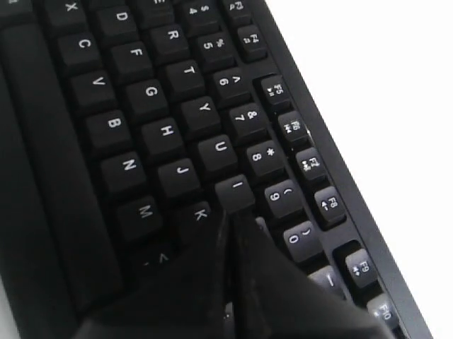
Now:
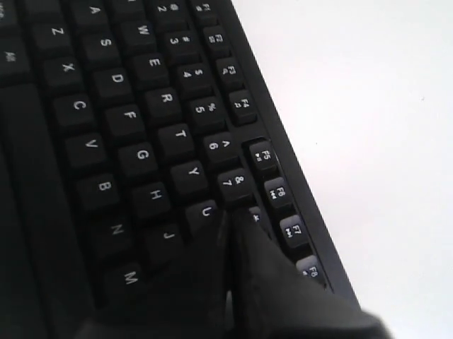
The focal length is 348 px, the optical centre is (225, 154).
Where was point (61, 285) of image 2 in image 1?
[78, 218]
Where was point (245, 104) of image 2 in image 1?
[254, 40]
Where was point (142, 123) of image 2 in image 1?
[149, 60]
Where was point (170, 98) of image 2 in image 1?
[176, 35]
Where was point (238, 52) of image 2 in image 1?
out of view
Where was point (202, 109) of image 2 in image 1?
[210, 45]
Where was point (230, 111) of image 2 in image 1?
[239, 48]
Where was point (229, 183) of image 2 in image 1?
[242, 118]
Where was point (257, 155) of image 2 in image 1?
[269, 89]
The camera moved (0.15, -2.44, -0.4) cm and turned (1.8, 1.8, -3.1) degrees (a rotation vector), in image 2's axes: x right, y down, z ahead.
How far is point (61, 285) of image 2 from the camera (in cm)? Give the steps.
In image 1: (78, 218)
Lens distortion: small
Corrected for the turn = (78, 218) rotated by (-1.8, -1.8, 3.1) degrees = (60, 222)
Disparity in y = 222 - 285 = -63 px
Pixels from centre = 222 - 154 = 68 px
Depth = (focal length × move down - pixels from centre × move ahead) / disparity = (348 × (-2.44) - 68 × (-0.4)) / (-63) = (-849.12 - (-27.2)) / (-63) = -821.92 / (-63) = 13.0 cm
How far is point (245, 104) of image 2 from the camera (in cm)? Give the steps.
In image 1: (254, 40)
Lens distortion: small
Corrected for the turn = (254, 40) rotated by (-1.8, -1.8, 3.1) degrees = (249, 54)
Disparity in y = 54 - 104 = -50 px
Pixels from centre = 54 - 154 = -100 px
Depth = (focal length × move down - pixels from centre × move ahead) / disparity = (348 × (-2.44) - (-100) × (-0.4)) / (-50) = (-849.12 - 40) / (-50) = -889.12 / (-50) = 17.8 cm
